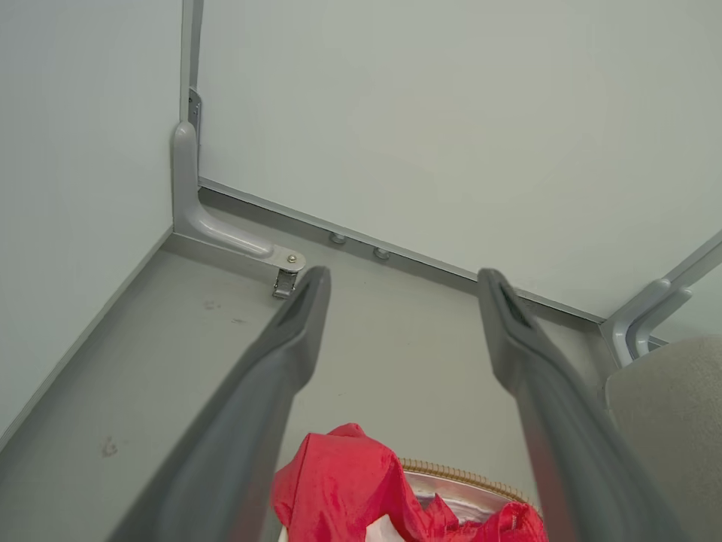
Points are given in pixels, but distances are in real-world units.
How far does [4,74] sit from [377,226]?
21.80 inches

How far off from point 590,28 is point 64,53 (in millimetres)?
573

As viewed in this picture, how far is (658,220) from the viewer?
2.064ft

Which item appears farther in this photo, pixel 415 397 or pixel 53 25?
pixel 415 397

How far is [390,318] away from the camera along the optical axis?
0.722 metres

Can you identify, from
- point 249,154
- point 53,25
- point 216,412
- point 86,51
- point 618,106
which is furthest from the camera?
point 249,154

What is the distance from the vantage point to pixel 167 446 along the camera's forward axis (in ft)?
1.545

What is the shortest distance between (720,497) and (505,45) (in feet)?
2.088

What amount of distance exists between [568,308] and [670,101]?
1.552ft

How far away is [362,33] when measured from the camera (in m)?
0.489

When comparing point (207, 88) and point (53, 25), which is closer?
point (53, 25)

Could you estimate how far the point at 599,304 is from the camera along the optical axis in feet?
2.617

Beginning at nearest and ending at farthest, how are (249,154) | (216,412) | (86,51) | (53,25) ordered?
(216,412)
(53,25)
(86,51)
(249,154)

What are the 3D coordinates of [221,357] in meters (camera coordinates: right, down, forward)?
(-0.206, 0.127, 0.567)

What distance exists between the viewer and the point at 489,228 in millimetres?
689

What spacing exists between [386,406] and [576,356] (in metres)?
0.520

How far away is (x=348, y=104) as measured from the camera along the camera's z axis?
1.836 feet

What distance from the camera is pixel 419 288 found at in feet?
2.641

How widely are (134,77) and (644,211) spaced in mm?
787

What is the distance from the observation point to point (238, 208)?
78.9cm

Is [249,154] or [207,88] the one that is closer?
[207,88]

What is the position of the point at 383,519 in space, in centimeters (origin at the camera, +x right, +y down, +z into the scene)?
(2.5, 26.7, 39.7)

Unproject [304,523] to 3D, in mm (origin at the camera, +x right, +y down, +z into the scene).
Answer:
(-46, 209, 311)
